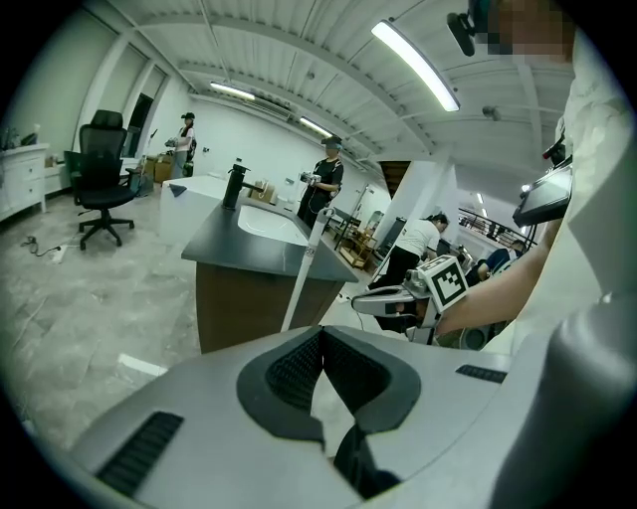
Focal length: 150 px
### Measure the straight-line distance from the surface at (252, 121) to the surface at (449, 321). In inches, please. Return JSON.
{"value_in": 214.1}

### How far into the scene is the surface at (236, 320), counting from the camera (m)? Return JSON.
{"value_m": 0.416}

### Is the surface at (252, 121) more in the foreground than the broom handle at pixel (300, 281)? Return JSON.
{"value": false}

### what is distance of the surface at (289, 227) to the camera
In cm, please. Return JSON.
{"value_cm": 73.8}

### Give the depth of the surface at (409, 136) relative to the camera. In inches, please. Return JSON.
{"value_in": 90.4}

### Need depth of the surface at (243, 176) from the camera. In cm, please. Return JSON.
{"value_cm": 51.3}

